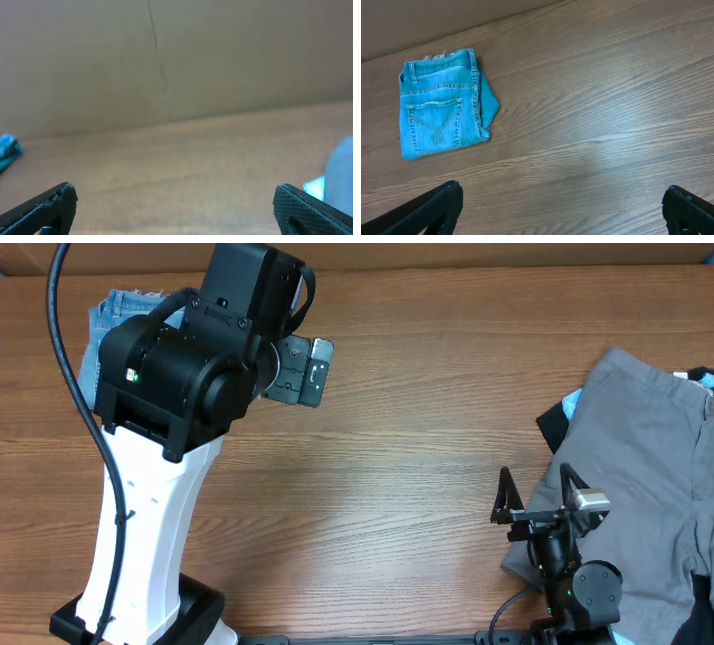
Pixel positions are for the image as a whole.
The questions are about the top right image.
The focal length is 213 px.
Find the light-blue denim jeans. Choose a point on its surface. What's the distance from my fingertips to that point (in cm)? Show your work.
Where the fingertips would meet: pixel (562, 193), depth ~ 9.5 cm
Light-blue denim jeans: pixel (440, 103), depth ~ 49.1 cm
Ahead = object depth - fingertip depth = 49.1 - 9.5 = 39.6 cm
Right of the fingertips ~ -28.9 cm
Down from the fingertips ~ -6.6 cm
Distance = sqrt(ahead**2 + right**2 + down**2) = sqrt(39.6**2 + (-28.9)**2 + (-6.6)**2) = 49.5 cm
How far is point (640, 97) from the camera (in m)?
0.48
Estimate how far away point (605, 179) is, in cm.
46.3
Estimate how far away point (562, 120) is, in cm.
50.2
